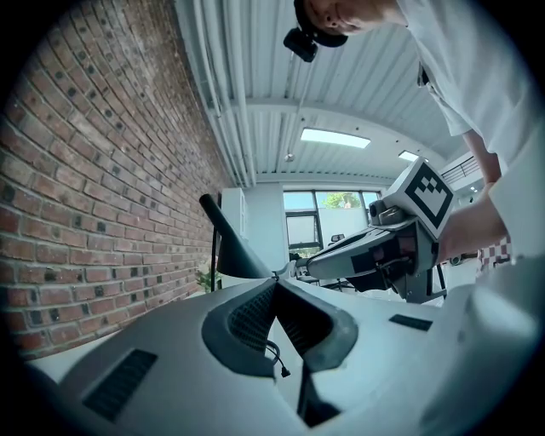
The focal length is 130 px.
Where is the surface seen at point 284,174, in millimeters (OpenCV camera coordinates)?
(332, -1062, 3241)

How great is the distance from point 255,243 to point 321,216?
1906 millimetres

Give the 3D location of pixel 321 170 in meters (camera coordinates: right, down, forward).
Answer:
(1.316, -1.205, 3.203)

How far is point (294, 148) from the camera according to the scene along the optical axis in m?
2.415

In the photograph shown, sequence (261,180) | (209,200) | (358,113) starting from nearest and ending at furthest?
(209,200) → (358,113) → (261,180)

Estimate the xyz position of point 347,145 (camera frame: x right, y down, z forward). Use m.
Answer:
(1.205, -1.139, 1.748)

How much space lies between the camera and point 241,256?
0.303 meters

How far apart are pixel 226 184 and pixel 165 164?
1.548 m

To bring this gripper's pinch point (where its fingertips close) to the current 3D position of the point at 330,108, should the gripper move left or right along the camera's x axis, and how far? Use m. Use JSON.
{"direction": "right", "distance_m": 0.801}

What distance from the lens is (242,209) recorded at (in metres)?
1.786

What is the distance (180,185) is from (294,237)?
279.0 cm

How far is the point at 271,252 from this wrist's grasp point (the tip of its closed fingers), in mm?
2784

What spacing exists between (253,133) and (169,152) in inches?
66.95

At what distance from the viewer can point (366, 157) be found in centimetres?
260.1

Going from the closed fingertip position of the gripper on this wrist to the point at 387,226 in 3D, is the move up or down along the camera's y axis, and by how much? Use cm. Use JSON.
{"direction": "up", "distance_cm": 4.2}

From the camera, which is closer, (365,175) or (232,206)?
(232,206)

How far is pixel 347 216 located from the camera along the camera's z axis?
11.185 feet

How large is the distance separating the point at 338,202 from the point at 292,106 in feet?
9.580

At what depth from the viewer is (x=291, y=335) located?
0.080 m

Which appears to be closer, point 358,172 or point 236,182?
point 236,182

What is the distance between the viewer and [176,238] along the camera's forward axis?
776 mm

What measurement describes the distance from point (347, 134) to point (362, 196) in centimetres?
276.9

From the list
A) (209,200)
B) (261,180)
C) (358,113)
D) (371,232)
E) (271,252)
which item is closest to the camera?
(371,232)

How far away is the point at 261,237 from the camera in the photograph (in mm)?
2869

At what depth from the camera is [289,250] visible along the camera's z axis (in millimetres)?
3090

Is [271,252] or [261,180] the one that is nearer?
[271,252]

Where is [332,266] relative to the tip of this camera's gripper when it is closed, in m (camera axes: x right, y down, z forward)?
(0.053, -0.002, 0.008)
